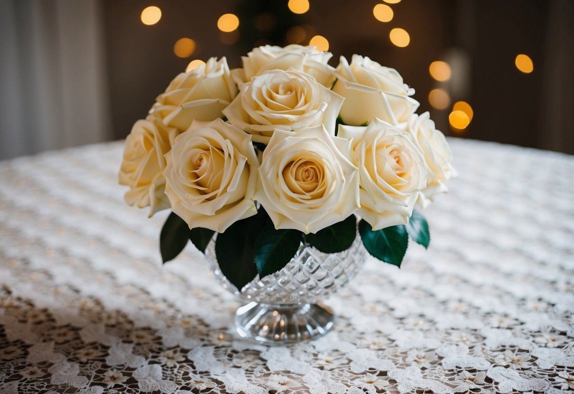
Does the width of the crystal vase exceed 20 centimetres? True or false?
False.

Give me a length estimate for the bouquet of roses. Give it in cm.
I'd say 26.7 centimetres.

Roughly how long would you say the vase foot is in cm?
Approximately 9.2 centimetres.

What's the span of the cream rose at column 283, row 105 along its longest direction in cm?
It comes to about 9.6 centimetres.

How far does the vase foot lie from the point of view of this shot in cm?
77.3 centimetres, roughly.

